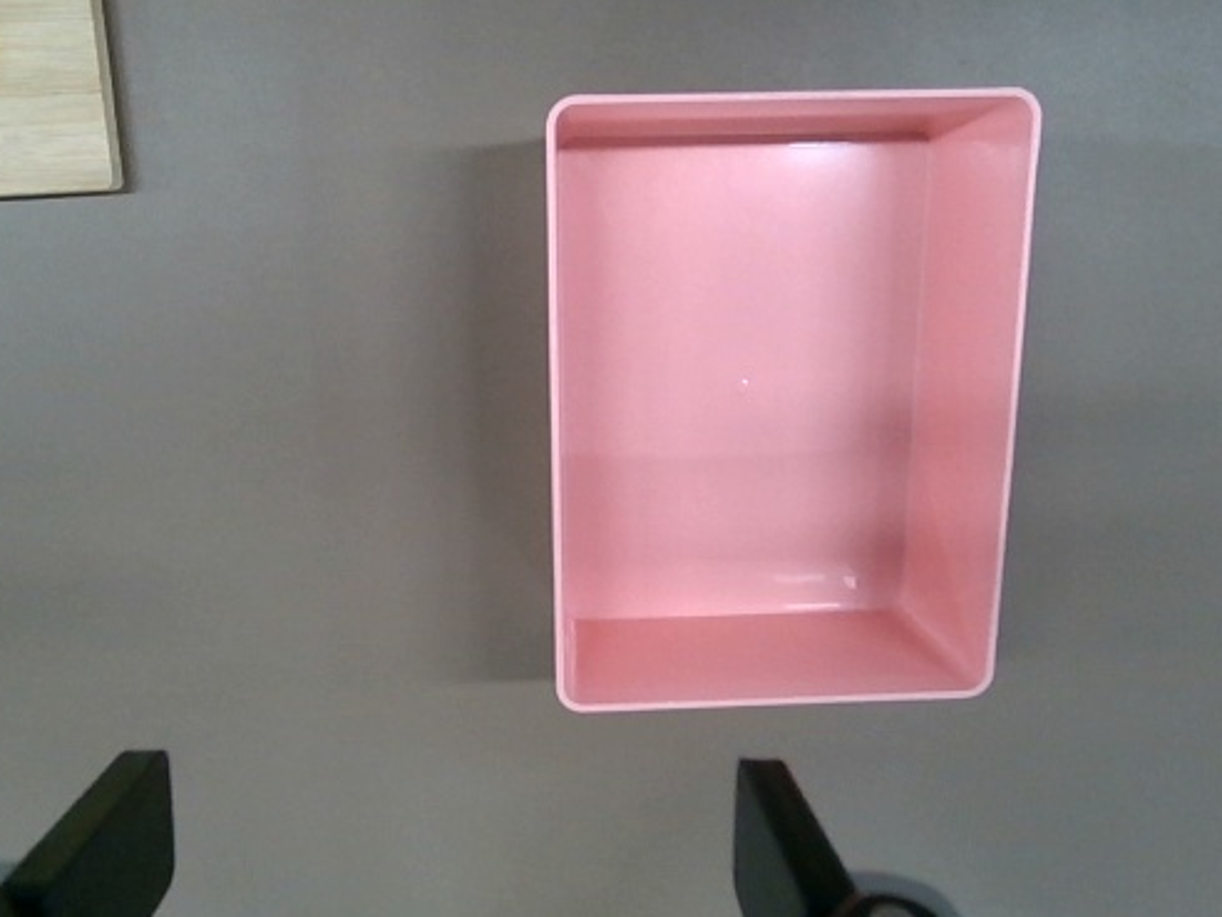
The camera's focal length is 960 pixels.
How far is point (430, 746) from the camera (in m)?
0.636
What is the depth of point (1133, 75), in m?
0.556
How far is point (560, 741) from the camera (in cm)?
63.8
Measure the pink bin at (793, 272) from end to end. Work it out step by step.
Actual size ≈ 32.1 cm
Opposite edges: (793, 95), (801, 701)
Apparent size = √((801 − 793)² + (701 − 95)²) = 606 px
